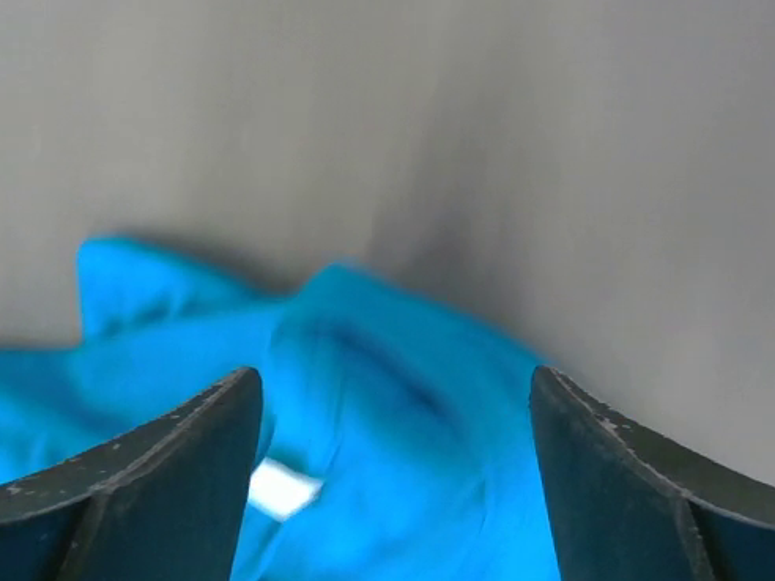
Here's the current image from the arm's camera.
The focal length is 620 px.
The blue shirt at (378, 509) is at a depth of 206mm.
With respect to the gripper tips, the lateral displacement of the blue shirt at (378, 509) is 6mm left.
